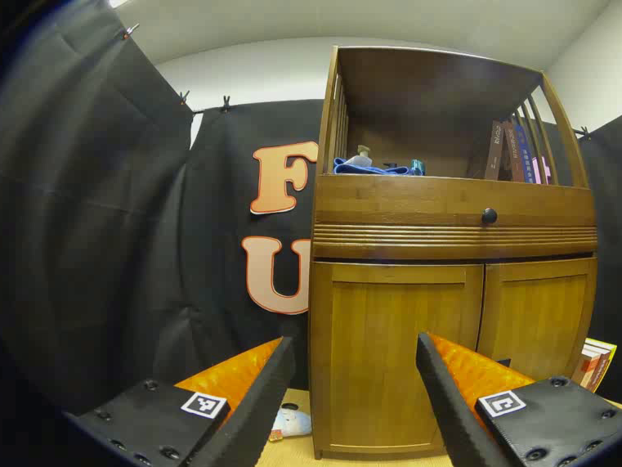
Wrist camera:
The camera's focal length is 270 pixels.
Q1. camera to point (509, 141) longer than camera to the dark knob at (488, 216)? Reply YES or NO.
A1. YES.

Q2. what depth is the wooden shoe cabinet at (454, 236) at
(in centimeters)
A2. 35.9 cm.

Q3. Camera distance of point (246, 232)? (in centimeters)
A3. 96.3 cm.

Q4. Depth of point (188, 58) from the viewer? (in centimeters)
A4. 176.2 cm.

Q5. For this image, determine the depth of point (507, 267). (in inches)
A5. 13.1 in.

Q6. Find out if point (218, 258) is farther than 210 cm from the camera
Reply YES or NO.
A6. NO.

